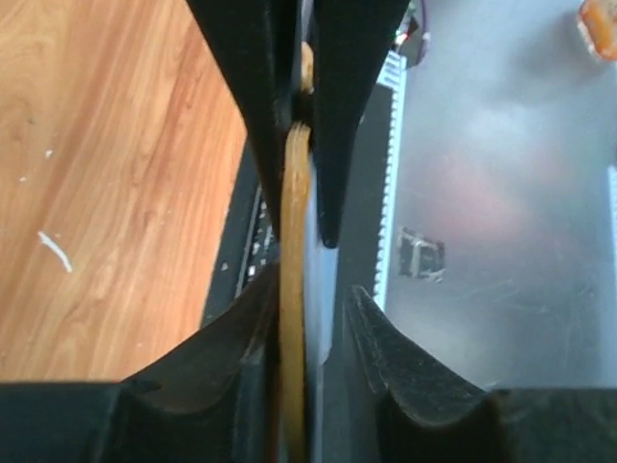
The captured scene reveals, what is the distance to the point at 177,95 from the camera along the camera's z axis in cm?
45.5

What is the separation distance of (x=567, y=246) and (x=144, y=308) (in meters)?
0.487

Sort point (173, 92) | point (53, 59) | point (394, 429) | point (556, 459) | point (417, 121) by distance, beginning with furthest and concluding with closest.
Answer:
point (417, 121), point (173, 92), point (53, 59), point (394, 429), point (556, 459)

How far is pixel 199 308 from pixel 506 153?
0.407 meters

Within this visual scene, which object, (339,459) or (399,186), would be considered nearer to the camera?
(339,459)

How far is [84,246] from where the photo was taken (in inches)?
15.31

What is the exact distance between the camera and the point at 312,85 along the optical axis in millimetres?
104

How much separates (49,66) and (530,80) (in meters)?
0.560

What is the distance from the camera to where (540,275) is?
0.603 metres

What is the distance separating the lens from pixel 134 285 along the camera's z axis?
39.7 centimetres

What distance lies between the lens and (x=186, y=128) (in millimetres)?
452

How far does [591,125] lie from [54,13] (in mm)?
658

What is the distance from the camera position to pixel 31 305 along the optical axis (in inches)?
14.29

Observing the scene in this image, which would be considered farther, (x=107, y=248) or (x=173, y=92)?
(x=173, y=92)

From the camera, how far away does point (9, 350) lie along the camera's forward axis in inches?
13.79

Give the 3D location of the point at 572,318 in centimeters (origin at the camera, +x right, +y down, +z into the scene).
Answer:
(29.3, 9.7, 60.9)

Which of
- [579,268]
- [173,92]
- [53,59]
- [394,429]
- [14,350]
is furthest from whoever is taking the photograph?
[579,268]

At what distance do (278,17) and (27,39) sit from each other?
1.303 feet

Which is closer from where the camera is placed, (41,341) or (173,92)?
(41,341)

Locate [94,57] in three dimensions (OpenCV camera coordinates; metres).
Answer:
(-0.167, -0.136, 0.431)

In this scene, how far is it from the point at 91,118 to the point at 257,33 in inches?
14.55

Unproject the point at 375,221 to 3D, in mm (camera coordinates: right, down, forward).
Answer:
(62, -10, 514)

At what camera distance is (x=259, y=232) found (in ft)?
1.505
